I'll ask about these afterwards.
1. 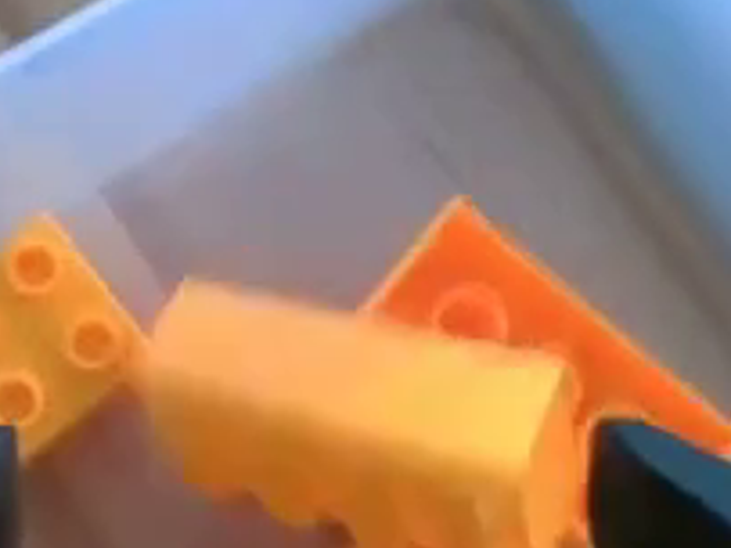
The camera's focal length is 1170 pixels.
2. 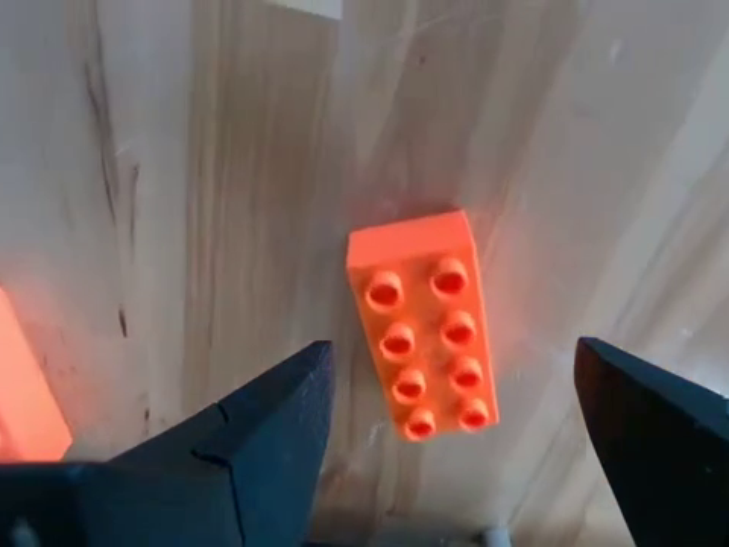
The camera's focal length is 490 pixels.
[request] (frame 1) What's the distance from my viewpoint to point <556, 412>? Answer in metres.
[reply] 0.170 metres
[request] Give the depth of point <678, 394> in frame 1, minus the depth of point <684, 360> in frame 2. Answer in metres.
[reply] 0.039 metres
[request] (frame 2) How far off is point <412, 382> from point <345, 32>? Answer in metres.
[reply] 0.084 metres
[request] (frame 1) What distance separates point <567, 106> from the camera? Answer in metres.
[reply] 0.238 metres
